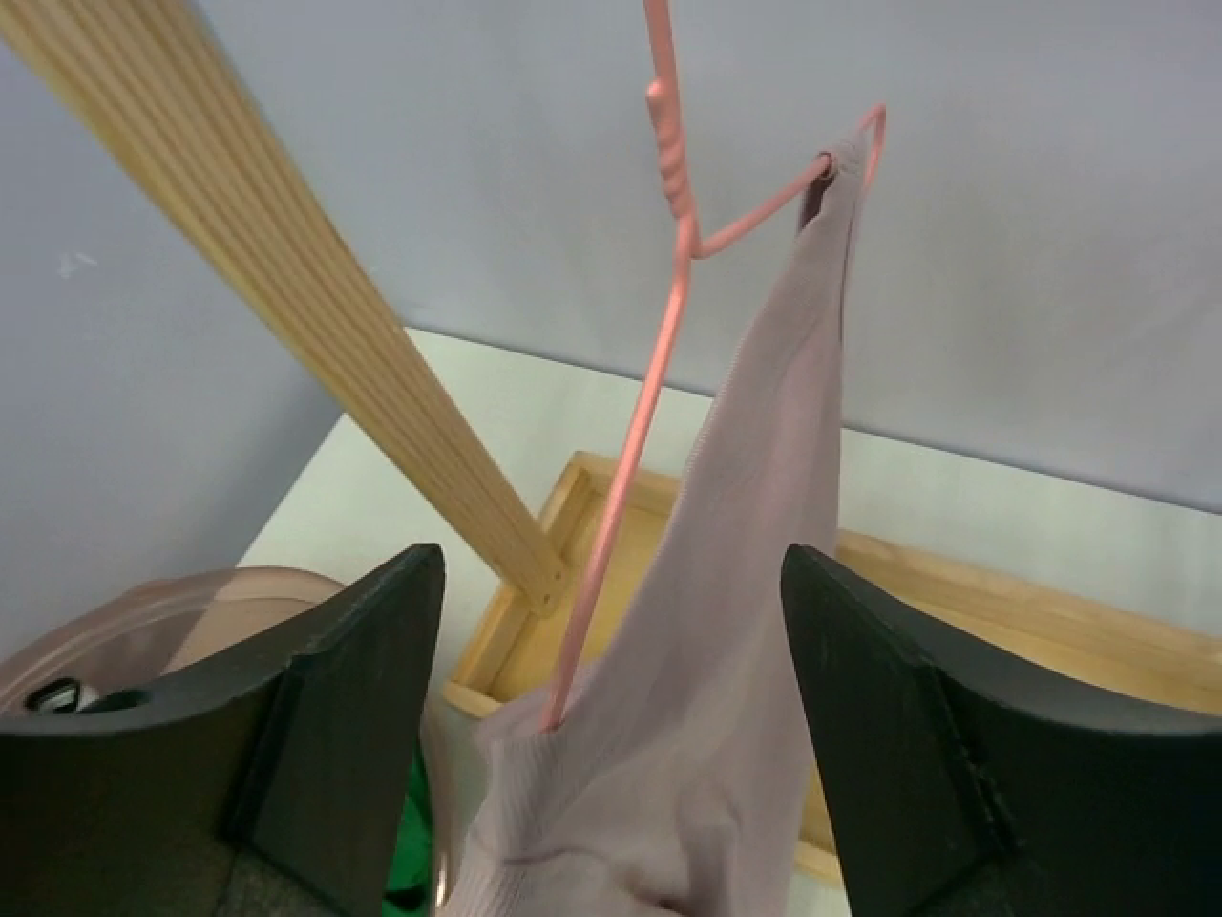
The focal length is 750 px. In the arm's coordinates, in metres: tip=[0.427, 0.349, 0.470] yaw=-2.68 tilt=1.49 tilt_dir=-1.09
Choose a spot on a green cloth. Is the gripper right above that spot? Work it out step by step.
Green cloth: pixel (409, 887)
Where the gripper would land: (651, 658)
Error right in the image: about -0.205 m
Error up in the image: about -0.015 m
Image right, in the arm's axes = (cos(yaw), sin(yaw)) = (cos(-2.68), sin(-2.68)) = (-0.895, -0.445)
Image up, in the arm's axes = (-sin(yaw), cos(yaw)) = (0.445, -0.895)
Move = error right * image right + error up * image up = -0.205 * (-0.895, -0.445) + (-0.015) * (0.445, -0.895) = (0.177, 0.105) m
New position = tip + move = (0.427, 0.349) + (0.177, 0.105) = (0.604, 0.454) m
Distance to move = sqrt(0.177^2 + 0.105^2) = 0.206 m
Lined up (within 0.02 m)? 0.206 >= 0.02, so no
